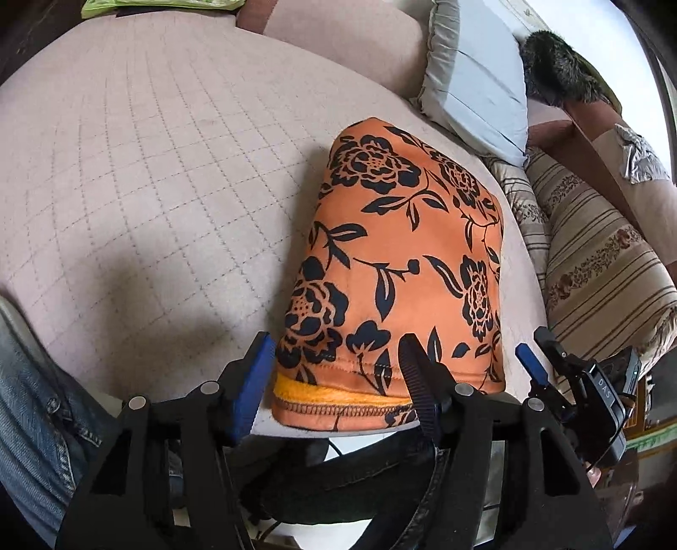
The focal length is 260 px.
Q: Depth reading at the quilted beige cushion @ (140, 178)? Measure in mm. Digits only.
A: 172
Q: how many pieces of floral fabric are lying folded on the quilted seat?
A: there's just one.
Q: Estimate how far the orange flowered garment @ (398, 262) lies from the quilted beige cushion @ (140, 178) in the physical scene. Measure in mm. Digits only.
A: 232
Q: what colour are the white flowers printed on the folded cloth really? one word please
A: black
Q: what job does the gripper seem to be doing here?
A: folding some fabric
